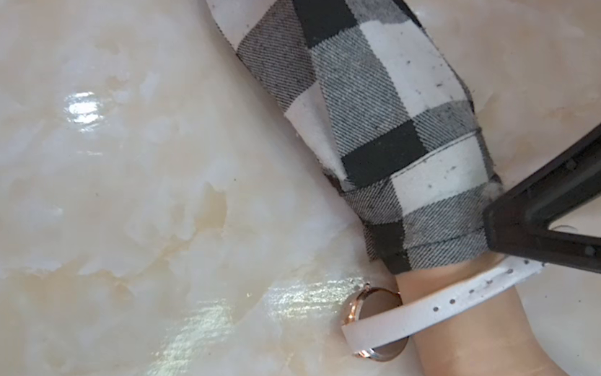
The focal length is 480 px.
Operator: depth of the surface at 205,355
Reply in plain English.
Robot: 8.2in or so.
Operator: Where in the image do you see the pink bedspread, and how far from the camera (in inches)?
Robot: I can't spot any pink bedspread.
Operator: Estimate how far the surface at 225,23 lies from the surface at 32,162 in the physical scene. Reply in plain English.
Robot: The distance is about 4.2in.
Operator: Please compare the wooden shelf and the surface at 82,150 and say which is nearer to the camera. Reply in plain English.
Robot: I can't find the wooden shelf in this picture.
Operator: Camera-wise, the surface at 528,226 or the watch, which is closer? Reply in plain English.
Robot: It looks like the surface at 528,226 is nearer.
